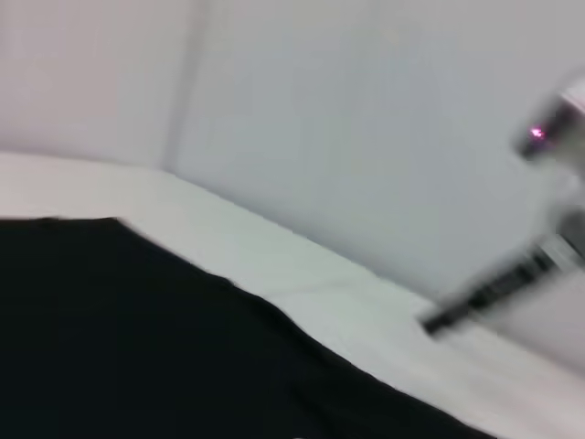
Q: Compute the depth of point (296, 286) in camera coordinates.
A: I'd say 75.5 centimetres.
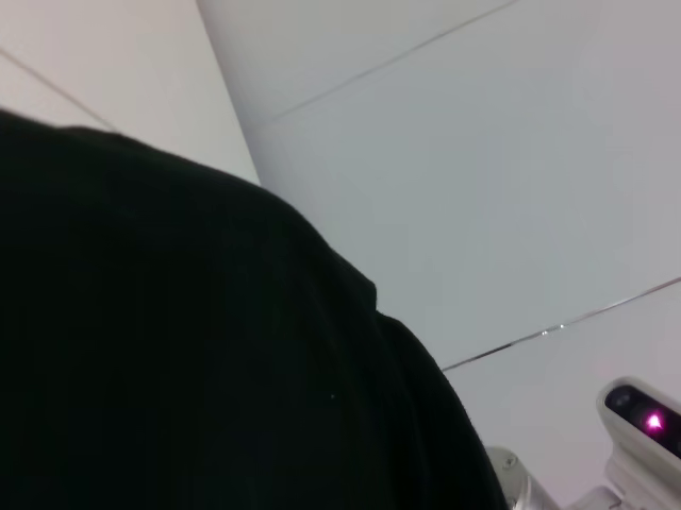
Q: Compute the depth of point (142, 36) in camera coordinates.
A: I'd say 58.4 centimetres.
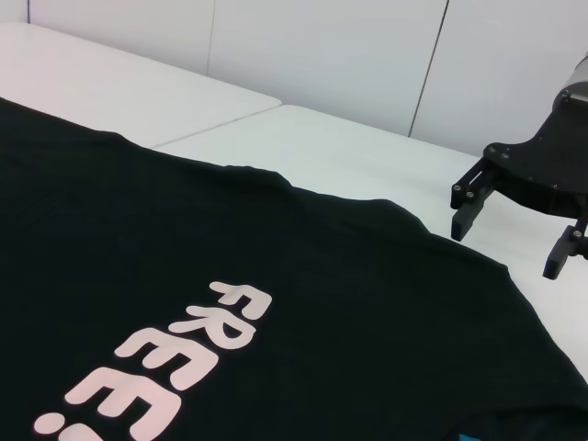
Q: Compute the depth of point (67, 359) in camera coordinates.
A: I'd say 30.5 centimetres.
